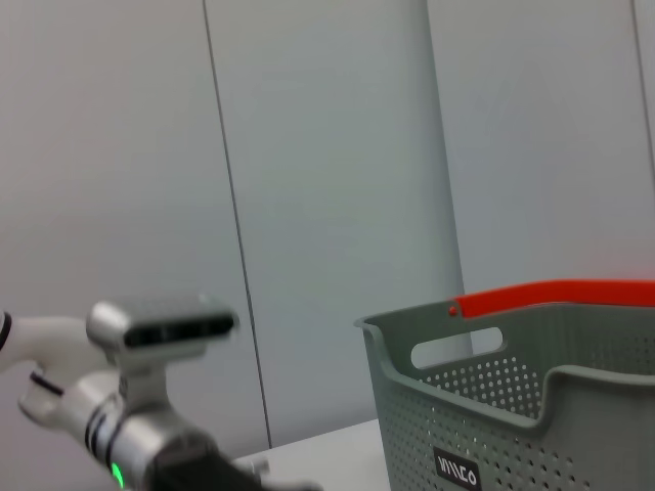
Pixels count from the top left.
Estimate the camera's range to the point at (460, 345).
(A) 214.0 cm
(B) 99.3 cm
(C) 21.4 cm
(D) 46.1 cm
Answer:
(B) 99.3 cm
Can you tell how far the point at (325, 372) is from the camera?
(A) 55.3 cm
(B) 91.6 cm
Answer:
(B) 91.6 cm
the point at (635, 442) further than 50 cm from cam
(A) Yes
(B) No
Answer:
(B) No
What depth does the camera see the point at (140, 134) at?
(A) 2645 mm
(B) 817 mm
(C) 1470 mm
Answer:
(B) 817 mm
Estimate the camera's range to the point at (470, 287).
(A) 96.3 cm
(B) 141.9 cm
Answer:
(A) 96.3 cm
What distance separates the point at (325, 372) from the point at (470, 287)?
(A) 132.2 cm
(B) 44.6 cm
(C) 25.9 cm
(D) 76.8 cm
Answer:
(C) 25.9 cm
